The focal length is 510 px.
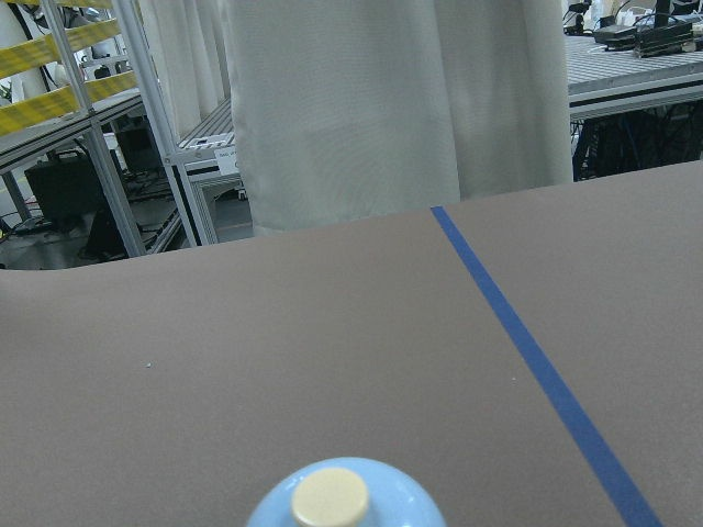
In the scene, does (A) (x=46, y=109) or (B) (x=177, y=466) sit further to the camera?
(A) (x=46, y=109)

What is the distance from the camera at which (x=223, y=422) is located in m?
0.239

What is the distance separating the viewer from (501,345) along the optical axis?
0.254m

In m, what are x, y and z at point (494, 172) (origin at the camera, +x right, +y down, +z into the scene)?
(0.279, -0.181, 0.992)

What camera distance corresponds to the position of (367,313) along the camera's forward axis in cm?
30.3

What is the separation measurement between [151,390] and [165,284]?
13.2 cm

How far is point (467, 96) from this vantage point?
925 mm

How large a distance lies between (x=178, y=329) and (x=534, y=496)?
23.1cm

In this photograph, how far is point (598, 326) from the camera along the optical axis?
25.4cm

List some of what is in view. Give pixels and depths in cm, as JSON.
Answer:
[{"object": "bell", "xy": [345, 502], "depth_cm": 13.6}]

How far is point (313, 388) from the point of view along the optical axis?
250mm

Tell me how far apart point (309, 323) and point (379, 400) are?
0.280 feet

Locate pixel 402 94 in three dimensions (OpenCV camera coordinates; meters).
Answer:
(0.091, -0.304, 0.908)

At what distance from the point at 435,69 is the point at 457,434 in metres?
0.784

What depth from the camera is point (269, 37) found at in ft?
2.874

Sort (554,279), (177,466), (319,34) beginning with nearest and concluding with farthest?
1. (177,466)
2. (554,279)
3. (319,34)

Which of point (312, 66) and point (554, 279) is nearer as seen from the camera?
point (554, 279)

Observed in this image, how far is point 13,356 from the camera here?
1.078 feet
